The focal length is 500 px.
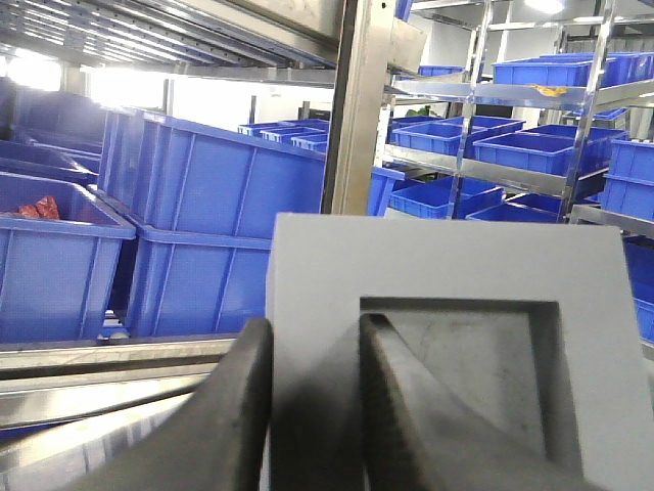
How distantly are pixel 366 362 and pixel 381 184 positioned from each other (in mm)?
854

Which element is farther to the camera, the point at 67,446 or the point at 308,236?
the point at 67,446

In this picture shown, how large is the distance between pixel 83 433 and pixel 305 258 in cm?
57.9

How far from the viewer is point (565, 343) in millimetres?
113

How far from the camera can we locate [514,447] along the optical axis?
68 mm

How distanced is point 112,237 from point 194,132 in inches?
7.11

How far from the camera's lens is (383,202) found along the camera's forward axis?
0.96 meters

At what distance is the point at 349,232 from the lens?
0.12m

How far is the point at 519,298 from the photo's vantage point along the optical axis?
4.56 inches

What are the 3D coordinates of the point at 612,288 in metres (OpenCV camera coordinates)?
(0.068, 0.015, 0.117)

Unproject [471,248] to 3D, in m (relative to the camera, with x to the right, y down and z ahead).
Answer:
(0.036, 0.006, 0.119)

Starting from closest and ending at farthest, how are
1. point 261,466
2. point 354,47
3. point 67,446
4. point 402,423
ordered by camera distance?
point 402,423
point 261,466
point 67,446
point 354,47

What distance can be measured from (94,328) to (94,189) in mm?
353

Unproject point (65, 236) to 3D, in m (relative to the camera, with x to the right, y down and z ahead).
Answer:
(-0.317, 0.017, 0.643)

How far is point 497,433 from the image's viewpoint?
0.07m

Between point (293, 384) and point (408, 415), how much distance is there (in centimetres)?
3.7

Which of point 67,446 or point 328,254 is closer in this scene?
point 328,254

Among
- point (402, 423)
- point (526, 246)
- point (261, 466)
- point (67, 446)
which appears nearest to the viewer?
point (402, 423)

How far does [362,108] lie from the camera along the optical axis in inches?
29.71

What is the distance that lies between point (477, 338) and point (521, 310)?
1.2cm

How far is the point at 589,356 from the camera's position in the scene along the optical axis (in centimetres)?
11.3

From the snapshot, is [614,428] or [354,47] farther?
[354,47]

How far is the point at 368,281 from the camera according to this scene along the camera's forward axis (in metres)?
0.11
